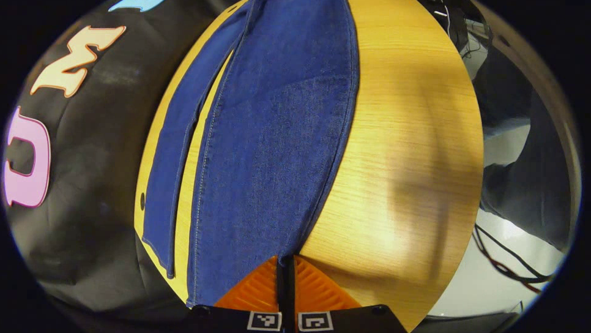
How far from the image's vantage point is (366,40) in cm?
13.3

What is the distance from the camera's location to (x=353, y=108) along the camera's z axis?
12.9 cm

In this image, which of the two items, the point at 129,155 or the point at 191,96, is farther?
the point at 129,155

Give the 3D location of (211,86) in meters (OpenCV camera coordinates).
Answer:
(-0.141, -0.157, 0.287)

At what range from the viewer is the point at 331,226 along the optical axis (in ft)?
0.405

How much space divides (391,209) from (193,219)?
224 mm

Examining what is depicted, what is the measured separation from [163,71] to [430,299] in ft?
2.925

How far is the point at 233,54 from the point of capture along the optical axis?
26.2 cm

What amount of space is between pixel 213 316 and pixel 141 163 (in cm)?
67.0

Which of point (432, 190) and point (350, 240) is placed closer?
point (432, 190)

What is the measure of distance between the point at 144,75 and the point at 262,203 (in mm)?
716

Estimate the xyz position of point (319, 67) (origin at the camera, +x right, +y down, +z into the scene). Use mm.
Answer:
(22, -101, 154)

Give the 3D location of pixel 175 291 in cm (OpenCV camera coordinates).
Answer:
(-22.7, 26.2, 24.5)

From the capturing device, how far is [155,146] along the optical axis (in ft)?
1.363

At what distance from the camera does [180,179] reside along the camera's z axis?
0.271 meters

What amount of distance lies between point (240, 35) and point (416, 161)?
36.5 cm

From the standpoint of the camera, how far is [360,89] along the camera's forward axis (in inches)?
5.09

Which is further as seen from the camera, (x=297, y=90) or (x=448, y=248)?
(x=297, y=90)

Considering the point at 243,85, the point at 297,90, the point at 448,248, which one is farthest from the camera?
the point at 243,85

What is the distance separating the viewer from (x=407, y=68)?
11.0 centimetres

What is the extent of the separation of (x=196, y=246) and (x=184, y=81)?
1.411ft

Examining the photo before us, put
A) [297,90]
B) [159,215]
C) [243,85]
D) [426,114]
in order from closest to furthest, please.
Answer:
[426,114]
[297,90]
[243,85]
[159,215]

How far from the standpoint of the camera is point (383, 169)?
11.2cm
